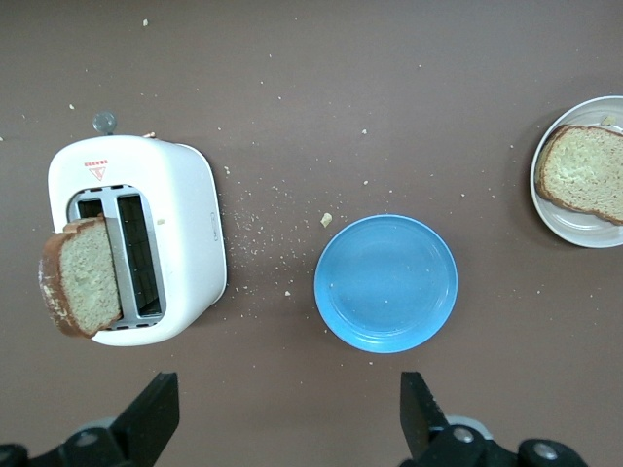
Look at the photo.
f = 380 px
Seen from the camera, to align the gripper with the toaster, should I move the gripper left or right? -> left
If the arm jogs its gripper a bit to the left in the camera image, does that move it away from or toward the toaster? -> toward
